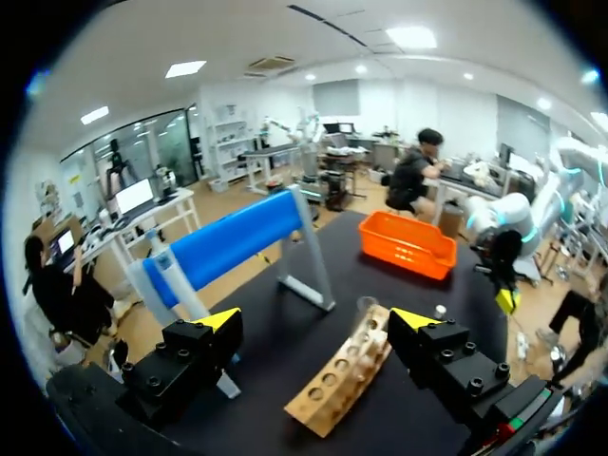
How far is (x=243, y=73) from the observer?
309.2 cm

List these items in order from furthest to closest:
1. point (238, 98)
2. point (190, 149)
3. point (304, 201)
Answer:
1. point (190, 149)
2. point (238, 98)
3. point (304, 201)

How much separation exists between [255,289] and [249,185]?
12.562 ft

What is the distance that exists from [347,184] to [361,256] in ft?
9.904

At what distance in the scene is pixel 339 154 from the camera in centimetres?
220.6

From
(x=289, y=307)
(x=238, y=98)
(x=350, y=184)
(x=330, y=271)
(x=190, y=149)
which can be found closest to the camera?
(x=289, y=307)

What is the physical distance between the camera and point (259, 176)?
14.796ft

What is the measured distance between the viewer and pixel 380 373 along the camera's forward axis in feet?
0.979

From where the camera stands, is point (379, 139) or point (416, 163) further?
point (379, 139)

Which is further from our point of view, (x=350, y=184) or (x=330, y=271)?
(x=350, y=184)

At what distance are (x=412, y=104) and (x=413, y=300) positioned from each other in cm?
517.2

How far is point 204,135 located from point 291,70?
2443 millimetres

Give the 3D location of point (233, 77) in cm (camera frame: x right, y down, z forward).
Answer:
(-181.9, -362.3, 320.4)

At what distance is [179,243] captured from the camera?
0.700 ft

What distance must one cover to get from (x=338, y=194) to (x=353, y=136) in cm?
316.2

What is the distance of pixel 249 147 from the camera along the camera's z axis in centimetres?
451.8

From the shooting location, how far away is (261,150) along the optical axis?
129.95 inches

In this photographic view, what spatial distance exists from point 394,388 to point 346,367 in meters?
0.126

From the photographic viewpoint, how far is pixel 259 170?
15.693 feet

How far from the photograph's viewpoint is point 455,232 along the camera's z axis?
1863mm

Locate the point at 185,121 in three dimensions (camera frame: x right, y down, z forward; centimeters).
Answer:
(-356.0, -324.8, 407.2)

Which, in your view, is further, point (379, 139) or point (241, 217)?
point (379, 139)

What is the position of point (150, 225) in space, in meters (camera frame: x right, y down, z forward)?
(-2.274, -0.171, 2.133)
